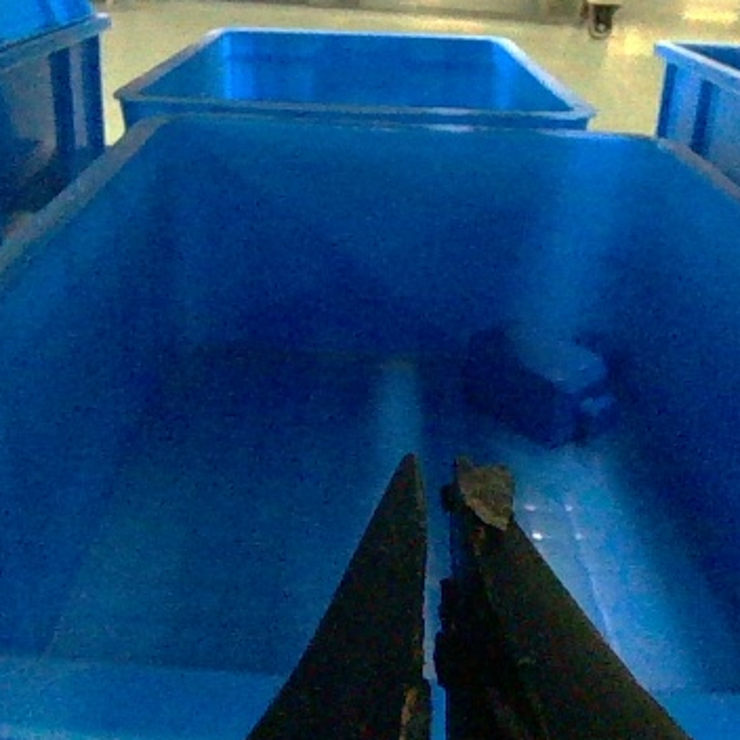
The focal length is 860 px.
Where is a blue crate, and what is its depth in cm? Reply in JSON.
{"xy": [280, 74], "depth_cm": 94.3}
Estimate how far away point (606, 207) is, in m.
0.522
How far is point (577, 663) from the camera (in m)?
0.069
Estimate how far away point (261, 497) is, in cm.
43.5
